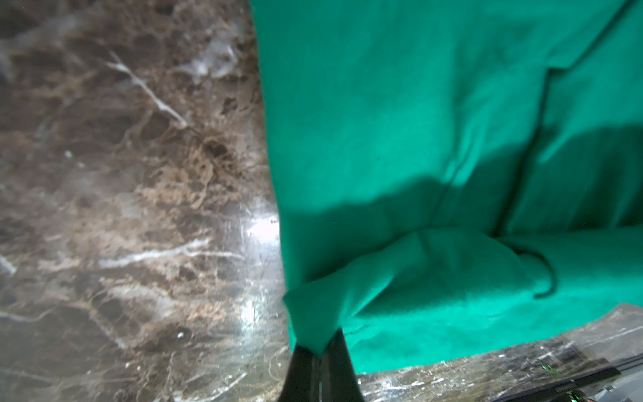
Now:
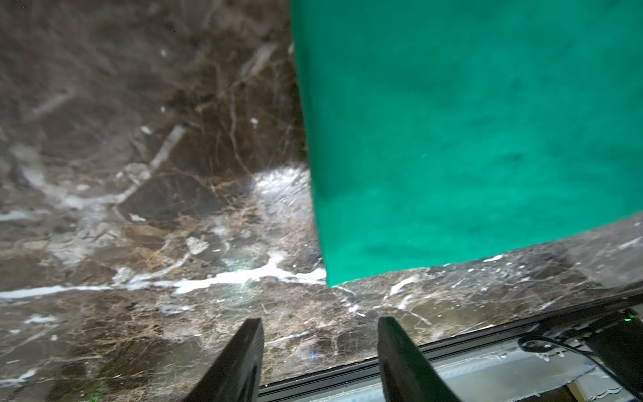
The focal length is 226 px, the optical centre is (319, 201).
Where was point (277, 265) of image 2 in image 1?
out of view
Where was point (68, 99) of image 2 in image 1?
[201, 375]
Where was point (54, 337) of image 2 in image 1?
out of view
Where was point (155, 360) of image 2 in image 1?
out of view
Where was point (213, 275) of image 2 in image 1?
out of view
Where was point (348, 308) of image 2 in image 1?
out of view
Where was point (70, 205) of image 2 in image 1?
out of view
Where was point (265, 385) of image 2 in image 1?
out of view
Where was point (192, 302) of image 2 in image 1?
out of view
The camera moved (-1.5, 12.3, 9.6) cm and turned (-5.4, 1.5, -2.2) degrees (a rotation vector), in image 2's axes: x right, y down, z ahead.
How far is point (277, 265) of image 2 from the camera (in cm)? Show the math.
Match in image 1: out of view, so can't triangulate
Depth ≈ 12.7 cm
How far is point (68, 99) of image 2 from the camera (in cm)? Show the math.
Match in image 1: (201, 375)
Lens distortion: small, but non-square pixels can throw off triangulation
Depth ≈ 6.7 cm
